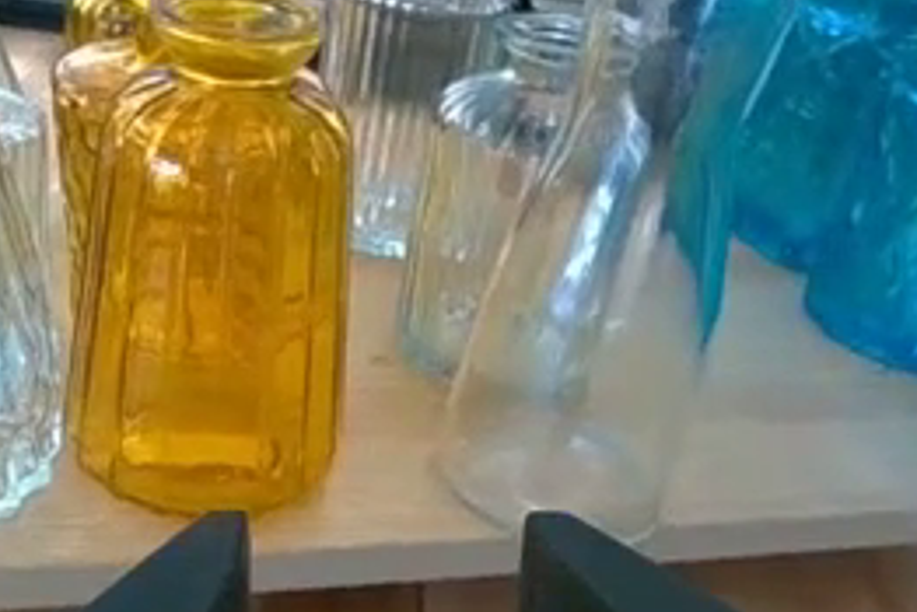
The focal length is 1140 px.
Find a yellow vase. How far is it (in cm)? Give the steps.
Position in the image: (208, 333)
Edges: (94, 246), (349, 256)
Span in the image = √((349 − 94)² + (256 − 246)²) = 255 px
Real span ≈ 5.6 cm
Depth = focal length × real span / span in the image = 1140 × 5.6 / 255 = 25.0 cm
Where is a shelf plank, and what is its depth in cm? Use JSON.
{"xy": [831, 463], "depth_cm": 31.3}
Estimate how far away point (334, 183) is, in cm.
24.2
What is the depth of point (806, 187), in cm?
40.2
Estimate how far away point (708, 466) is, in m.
0.307
